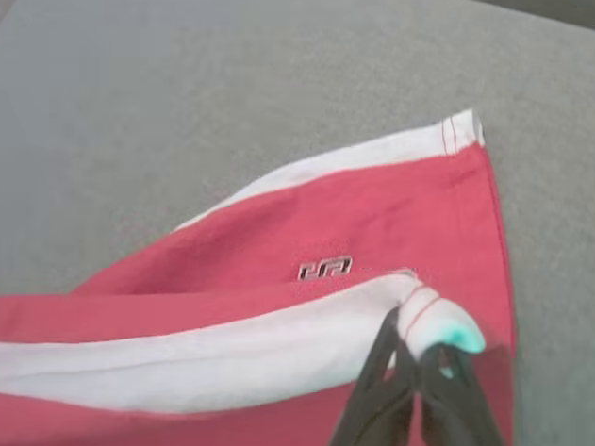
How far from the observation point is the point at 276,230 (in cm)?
25.3

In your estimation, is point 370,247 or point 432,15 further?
point 432,15

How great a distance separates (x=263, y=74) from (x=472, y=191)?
0.559 feet

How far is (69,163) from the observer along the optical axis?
39.4 centimetres

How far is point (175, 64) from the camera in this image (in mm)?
375

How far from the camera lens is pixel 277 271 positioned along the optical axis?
23.5cm

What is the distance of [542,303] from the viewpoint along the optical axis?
0.180 metres

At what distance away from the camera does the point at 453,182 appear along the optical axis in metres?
0.223

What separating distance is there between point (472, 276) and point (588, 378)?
0.064 m

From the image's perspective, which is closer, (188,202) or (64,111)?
(188,202)

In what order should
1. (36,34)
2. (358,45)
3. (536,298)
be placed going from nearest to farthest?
(536,298)
(358,45)
(36,34)

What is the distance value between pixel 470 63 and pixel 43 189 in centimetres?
32.0

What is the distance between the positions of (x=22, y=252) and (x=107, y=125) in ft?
0.362

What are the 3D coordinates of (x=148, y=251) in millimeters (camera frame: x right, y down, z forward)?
(-79, 17, 278)

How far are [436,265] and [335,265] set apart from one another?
48 mm

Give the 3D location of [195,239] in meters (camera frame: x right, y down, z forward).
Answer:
(-0.052, 0.010, 0.266)

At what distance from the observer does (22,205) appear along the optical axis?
409 millimetres

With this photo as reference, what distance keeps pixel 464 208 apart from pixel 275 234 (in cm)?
9.8

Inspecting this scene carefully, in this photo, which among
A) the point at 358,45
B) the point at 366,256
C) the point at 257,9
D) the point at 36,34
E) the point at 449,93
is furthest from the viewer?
the point at 36,34

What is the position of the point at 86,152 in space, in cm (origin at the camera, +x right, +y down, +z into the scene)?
(-14.9, -4.9, 38.8)

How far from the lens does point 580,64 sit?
22.1cm

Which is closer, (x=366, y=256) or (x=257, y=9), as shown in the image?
(x=366, y=256)

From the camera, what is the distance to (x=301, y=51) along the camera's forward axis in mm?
320
